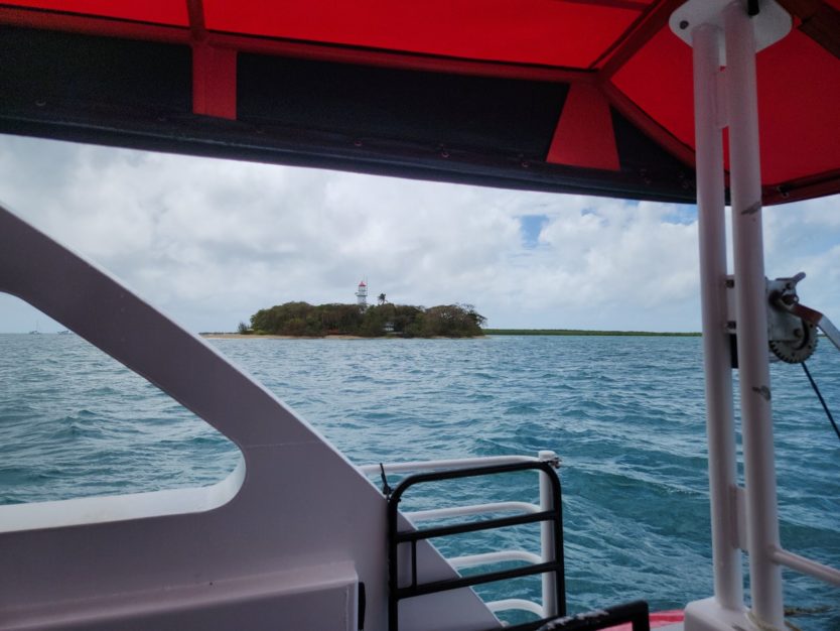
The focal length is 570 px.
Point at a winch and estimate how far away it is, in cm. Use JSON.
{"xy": [789, 322], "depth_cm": 148.5}
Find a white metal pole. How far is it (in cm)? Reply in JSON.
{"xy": [716, 319], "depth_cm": 154.6}
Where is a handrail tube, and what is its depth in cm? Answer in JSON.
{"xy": [449, 464], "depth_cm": 189.2}
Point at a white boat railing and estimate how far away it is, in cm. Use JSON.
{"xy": [488, 509], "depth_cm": 191.0}
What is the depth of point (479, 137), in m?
1.82
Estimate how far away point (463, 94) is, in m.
1.79
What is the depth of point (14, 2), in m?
1.46
